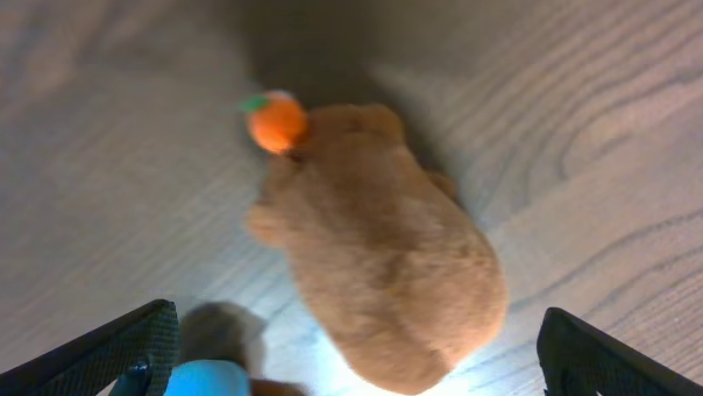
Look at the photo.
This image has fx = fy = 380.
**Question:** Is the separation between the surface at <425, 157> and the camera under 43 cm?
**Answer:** Yep

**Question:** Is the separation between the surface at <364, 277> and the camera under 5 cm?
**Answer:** Nope

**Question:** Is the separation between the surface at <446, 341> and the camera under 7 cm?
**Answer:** Nope

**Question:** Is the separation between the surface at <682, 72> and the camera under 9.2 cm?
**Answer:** Nope

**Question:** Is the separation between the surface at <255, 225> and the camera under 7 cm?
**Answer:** Nope

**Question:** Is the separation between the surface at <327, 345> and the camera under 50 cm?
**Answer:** Yep

